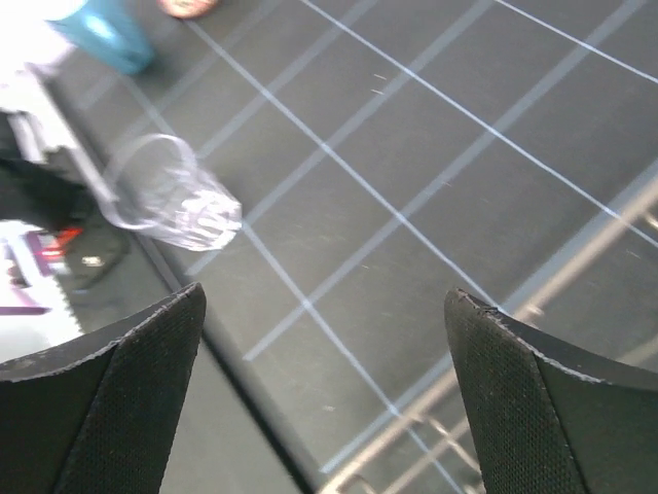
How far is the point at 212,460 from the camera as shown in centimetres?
32.1

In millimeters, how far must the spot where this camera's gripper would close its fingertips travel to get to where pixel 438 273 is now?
188

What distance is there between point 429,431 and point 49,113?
59.0 cm

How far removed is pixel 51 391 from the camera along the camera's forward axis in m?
0.07

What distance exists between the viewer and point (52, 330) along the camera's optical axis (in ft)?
1.35

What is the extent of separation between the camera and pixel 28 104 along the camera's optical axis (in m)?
0.55

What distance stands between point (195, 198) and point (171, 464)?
22.0 cm

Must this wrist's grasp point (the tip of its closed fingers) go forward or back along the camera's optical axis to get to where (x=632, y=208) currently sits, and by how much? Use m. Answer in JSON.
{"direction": "forward", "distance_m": 0.067}

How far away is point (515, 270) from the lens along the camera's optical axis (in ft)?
0.98

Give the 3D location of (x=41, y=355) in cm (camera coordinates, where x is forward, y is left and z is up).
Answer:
(8.3, 6.0, -2.3)

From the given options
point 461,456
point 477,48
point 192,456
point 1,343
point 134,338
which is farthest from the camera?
point 1,343

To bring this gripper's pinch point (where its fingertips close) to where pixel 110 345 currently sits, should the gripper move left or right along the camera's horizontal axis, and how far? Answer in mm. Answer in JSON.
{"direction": "left", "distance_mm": 46}

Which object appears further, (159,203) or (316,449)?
(159,203)

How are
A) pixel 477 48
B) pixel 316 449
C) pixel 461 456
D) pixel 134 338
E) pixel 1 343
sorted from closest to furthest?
1. pixel 134 338
2. pixel 461 456
3. pixel 316 449
4. pixel 477 48
5. pixel 1 343

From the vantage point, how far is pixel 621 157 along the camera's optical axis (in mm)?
301

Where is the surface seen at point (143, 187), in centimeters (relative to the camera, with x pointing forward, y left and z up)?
(35.8, 16.8, 5.3)

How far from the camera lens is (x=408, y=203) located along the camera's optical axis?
13.45 inches

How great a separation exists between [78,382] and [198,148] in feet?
1.29

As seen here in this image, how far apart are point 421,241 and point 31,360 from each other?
11.17 inches

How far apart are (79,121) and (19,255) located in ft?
0.59

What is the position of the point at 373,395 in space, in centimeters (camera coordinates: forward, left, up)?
(30.2, -3.2, -11.2)

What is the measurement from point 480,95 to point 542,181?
0.319 feet

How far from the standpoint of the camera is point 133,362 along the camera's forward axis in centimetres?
9.6

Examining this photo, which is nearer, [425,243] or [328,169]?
[425,243]

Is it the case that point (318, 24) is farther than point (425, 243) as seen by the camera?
Yes

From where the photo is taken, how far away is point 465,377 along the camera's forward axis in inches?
4.99

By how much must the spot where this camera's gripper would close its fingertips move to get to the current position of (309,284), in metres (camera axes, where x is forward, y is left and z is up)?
(0.197, 0.015, -0.014)
